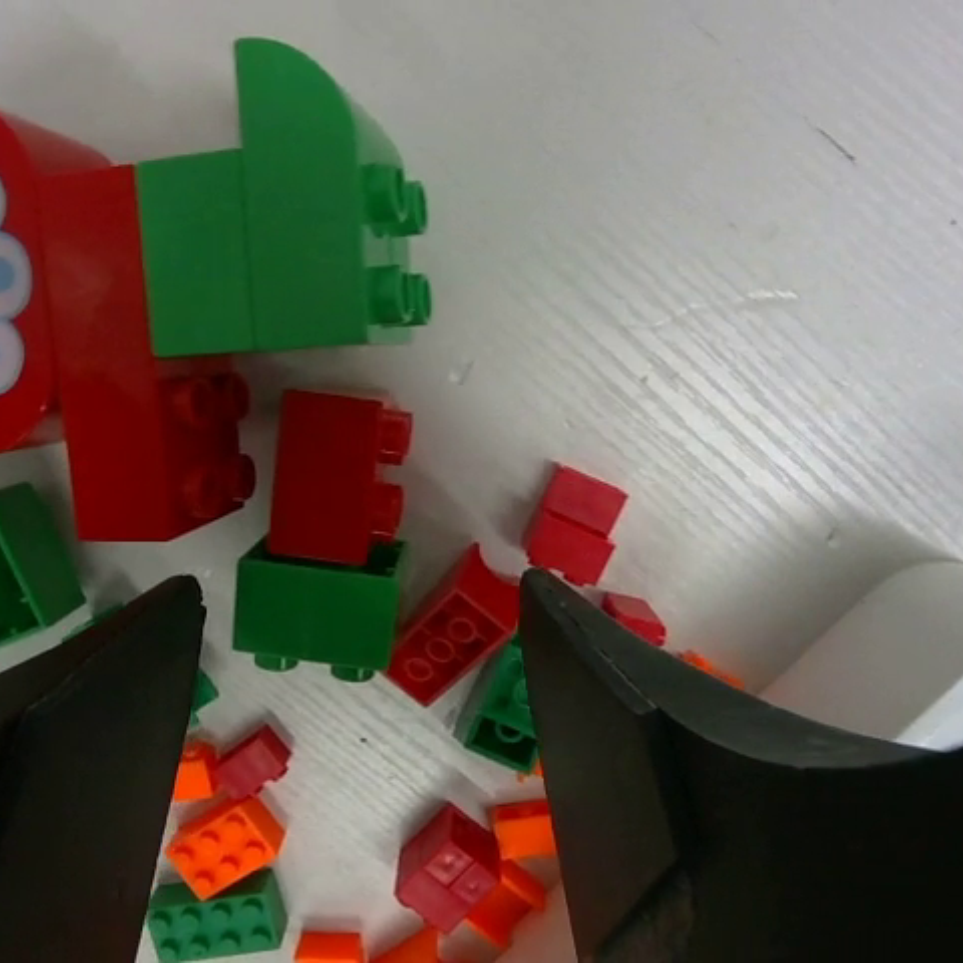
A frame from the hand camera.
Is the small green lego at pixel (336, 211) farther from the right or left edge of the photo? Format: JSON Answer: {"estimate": "right"}
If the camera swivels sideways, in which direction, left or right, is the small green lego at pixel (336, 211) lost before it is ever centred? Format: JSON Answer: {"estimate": "right"}
